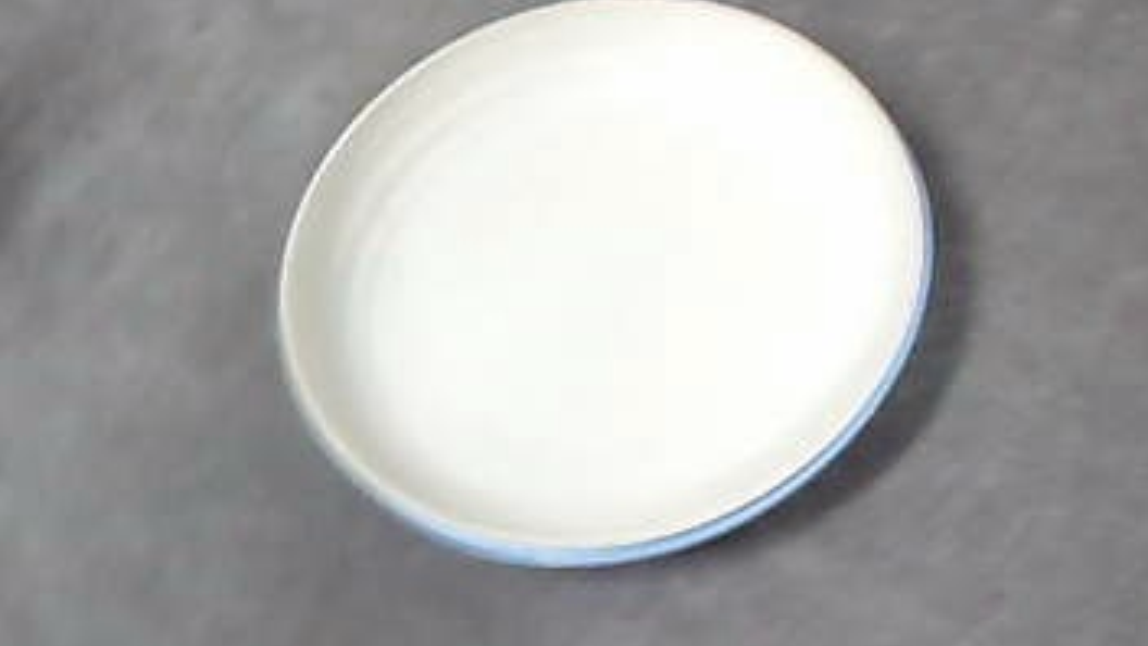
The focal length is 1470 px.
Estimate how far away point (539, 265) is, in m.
0.49
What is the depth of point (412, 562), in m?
0.46
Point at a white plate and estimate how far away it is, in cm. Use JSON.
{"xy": [608, 262], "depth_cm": 48.3}
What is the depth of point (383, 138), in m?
0.51
